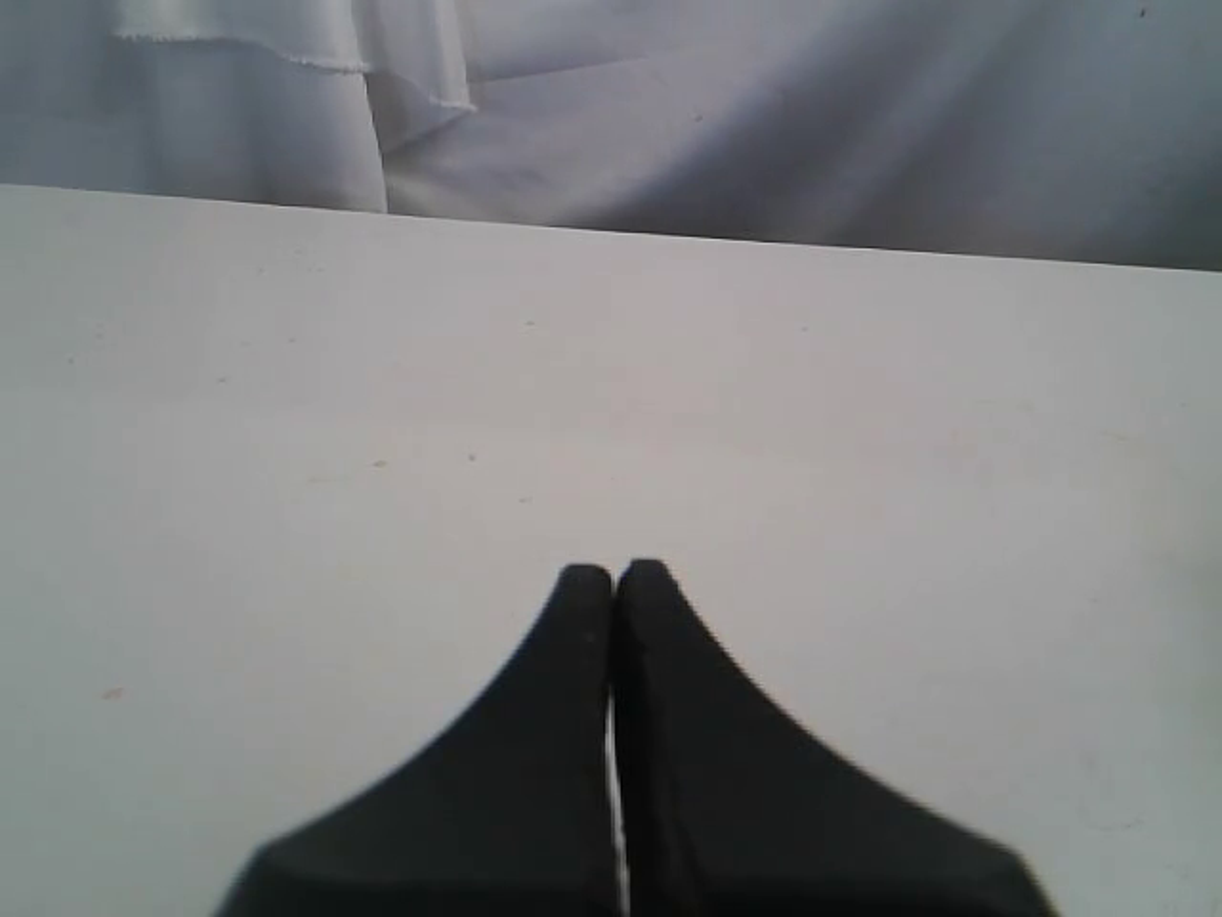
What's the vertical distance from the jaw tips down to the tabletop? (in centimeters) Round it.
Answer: 17cm
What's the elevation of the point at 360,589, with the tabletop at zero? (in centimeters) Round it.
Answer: 0cm
